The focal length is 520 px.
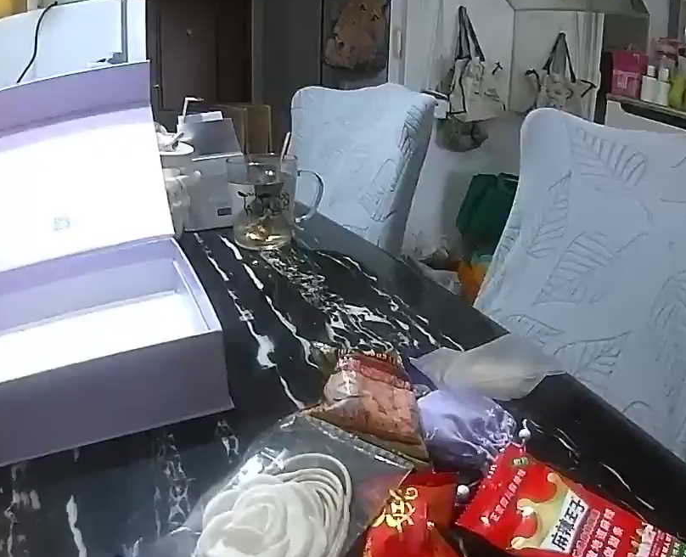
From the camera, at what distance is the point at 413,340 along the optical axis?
42.3 cm

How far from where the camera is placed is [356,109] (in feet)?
3.28

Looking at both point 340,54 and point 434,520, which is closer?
point 434,520

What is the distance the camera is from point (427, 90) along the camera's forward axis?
214.1cm

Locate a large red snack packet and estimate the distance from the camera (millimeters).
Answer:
(592, 538), 204 millimeters

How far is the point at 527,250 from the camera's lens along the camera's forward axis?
70.7cm

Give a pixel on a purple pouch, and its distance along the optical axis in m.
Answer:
(464, 428), 0.268 m

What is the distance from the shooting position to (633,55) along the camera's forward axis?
1.52m

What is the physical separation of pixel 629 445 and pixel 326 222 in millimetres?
528

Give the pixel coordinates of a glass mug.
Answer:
[268, 198]

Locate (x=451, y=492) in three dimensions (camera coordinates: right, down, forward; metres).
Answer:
(0.052, 0.100, 0.229)

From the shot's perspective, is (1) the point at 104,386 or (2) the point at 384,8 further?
(2) the point at 384,8

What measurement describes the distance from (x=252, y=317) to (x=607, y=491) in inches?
12.51

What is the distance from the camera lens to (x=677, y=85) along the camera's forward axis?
1.40 meters

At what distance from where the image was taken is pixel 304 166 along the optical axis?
106.6cm

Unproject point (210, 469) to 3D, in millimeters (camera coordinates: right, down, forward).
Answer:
(-76, 105, 272)

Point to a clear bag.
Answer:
[486,364]

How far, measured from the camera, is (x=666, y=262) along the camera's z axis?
0.54 m

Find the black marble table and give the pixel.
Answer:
[146,511]

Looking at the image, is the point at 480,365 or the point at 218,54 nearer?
the point at 480,365

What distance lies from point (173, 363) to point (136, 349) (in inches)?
1.00

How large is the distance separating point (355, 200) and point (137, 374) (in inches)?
25.93
